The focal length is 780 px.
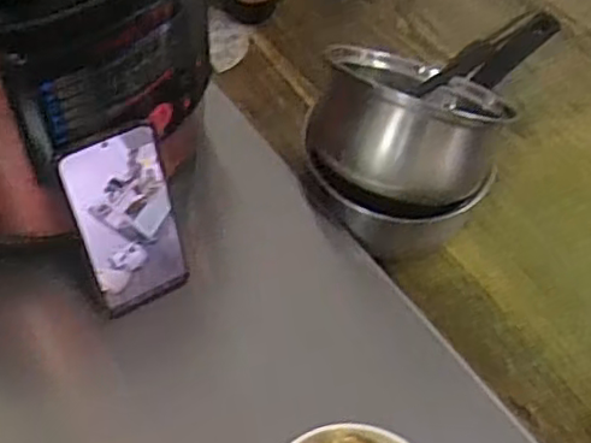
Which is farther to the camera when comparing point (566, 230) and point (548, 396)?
point (566, 230)

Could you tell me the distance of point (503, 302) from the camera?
0.761 metres

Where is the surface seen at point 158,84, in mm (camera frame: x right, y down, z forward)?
(-99, -99, 561)

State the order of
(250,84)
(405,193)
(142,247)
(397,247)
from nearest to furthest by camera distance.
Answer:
1. (142,247)
2. (405,193)
3. (397,247)
4. (250,84)

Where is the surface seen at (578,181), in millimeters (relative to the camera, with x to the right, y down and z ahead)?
(305, -44, 850)

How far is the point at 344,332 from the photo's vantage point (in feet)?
2.133

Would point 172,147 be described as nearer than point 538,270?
Yes

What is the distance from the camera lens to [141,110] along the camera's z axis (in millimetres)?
553

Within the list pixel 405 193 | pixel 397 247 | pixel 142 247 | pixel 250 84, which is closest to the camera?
pixel 142 247

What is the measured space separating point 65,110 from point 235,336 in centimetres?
26.3

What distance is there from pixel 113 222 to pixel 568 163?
0.528m

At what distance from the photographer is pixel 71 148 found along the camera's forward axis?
1.733 ft

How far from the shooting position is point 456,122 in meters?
0.651

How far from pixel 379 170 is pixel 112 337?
0.311 meters

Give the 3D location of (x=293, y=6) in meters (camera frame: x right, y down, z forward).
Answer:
(-0.003, -0.273, 0.990)

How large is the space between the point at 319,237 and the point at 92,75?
0.919ft

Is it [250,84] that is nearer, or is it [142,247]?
[142,247]

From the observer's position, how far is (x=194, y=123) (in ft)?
2.280

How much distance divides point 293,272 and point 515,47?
1.037 feet

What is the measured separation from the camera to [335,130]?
0.686m

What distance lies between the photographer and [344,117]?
67.6cm

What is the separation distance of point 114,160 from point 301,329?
22.1cm

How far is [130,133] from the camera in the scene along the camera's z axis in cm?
54.8
